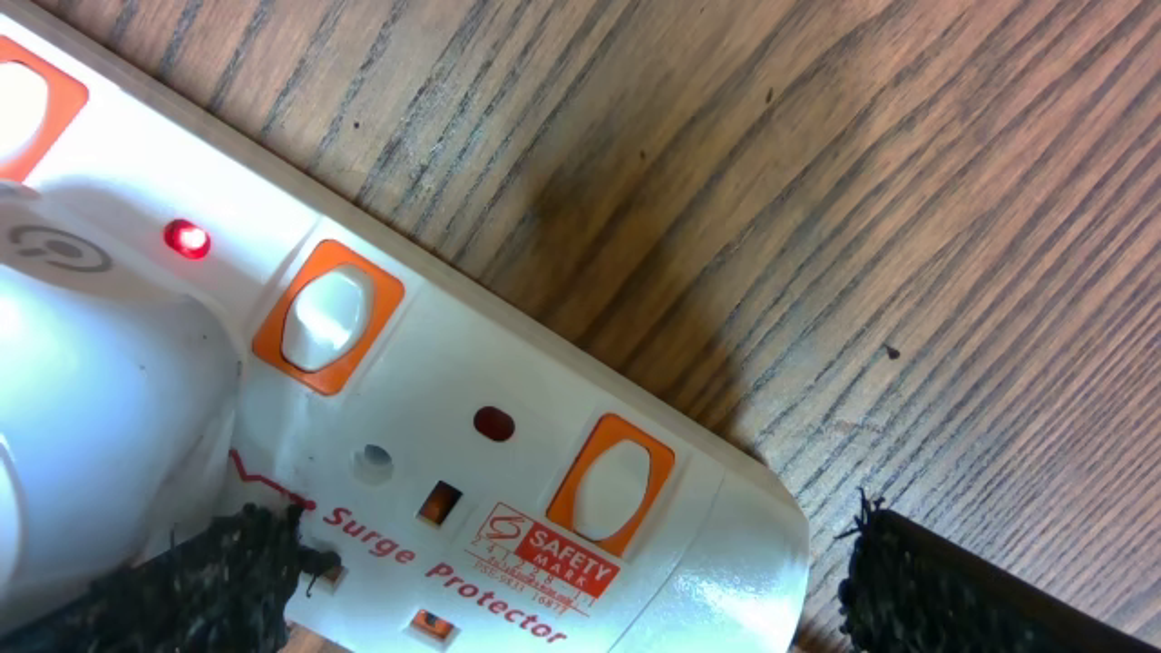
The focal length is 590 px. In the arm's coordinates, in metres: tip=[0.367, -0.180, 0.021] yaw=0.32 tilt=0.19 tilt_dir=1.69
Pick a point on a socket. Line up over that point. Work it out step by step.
Socket: at (456, 456)
Where the gripper would land: (573, 516)
Gap right in the image ≈ -0.020 m
Gap up in the image ≈ 0.011 m
Image right, in the arm's axes = (cos(yaw), sin(yaw)) = (cos(0.32), sin(0.32)) = (0.949, 0.315)
Image up, in the arm's axes = (-sin(yaw), cos(yaw)) = (-0.315, 0.949)
Move = gap right * image right + gap up * image up = -0.020 * (0.949, 0.315) + 0.011 * (-0.315, 0.949) = (-0.022, 0.004) m
New position = tip + move = (0.367, -0.180) + (-0.022, 0.004) = (0.345, -0.176) m
Distance to move = sqrt((-0.022)^2 + 0.004^2) = 0.022 m
Lined up before moving (within 0.02 m)? 0.022 >= 0.02, so no
